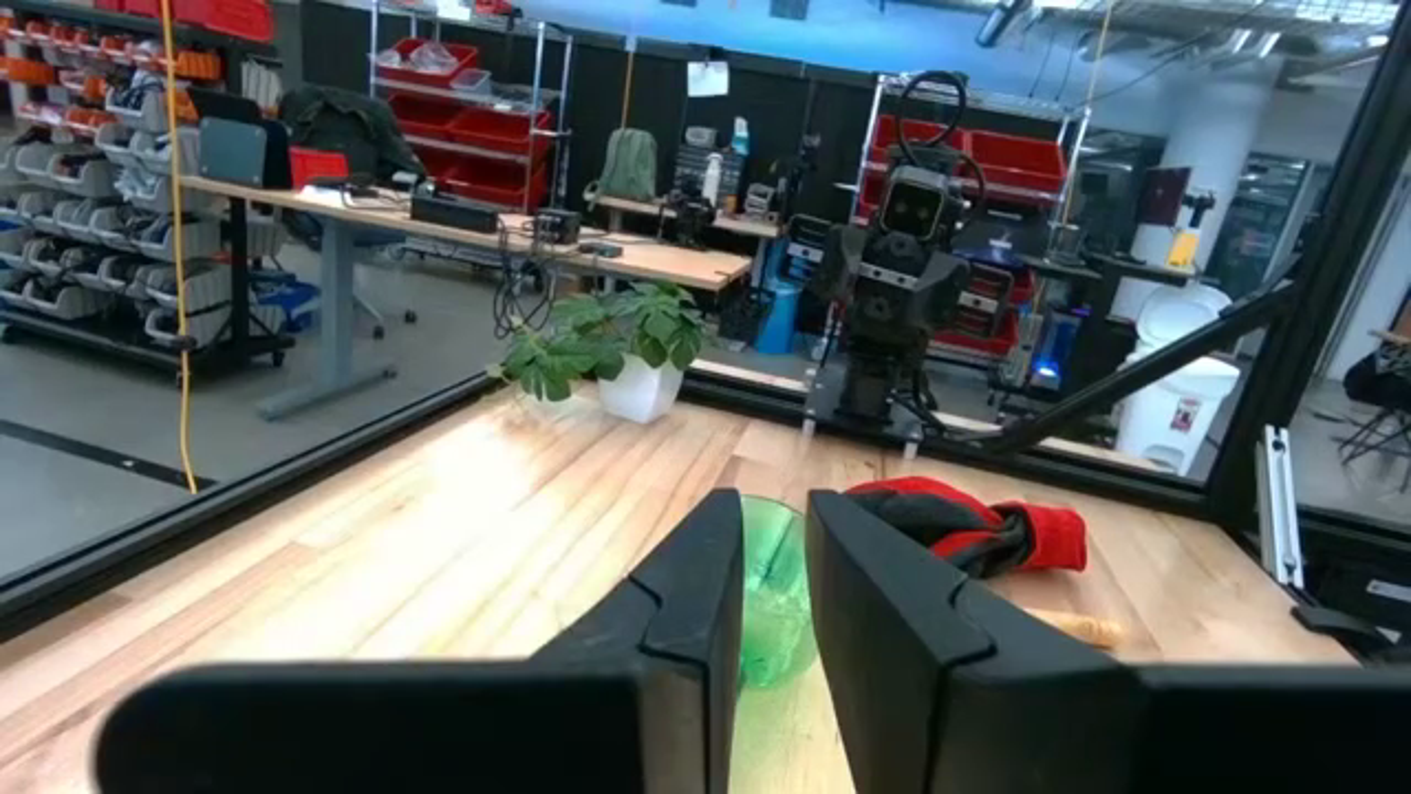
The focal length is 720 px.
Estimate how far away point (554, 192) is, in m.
4.206
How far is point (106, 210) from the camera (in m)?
2.459
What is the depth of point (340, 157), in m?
2.515
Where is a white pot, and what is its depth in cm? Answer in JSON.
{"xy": [640, 387], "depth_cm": 67.6}
